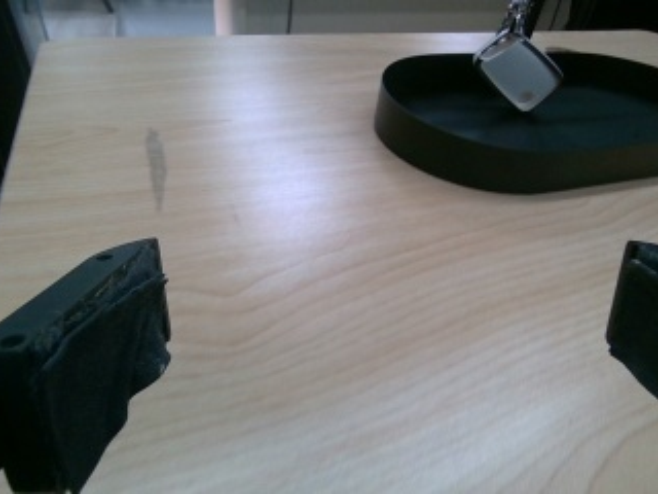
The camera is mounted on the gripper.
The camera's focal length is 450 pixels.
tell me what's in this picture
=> a pale wood-grain table with a dark smudge on it, a black tray with rounded ends at the upper right, a silvery square piece with a shiny chain-like part at the tray, and two dark gripper fingers at the sides.
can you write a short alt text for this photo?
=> a gripper's dark fingers over a light wood table, with a silvery square object at a black tray.
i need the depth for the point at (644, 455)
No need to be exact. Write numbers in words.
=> fourteen centimetres
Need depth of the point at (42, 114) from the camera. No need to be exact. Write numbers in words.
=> twenty-nine centimetres
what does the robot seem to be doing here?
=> maybe picking up or placing something at a tray
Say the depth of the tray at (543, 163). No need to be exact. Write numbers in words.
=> twenty-five centimetres
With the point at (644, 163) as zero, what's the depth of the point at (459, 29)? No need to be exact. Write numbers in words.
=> one hundred thirty-five centimetres
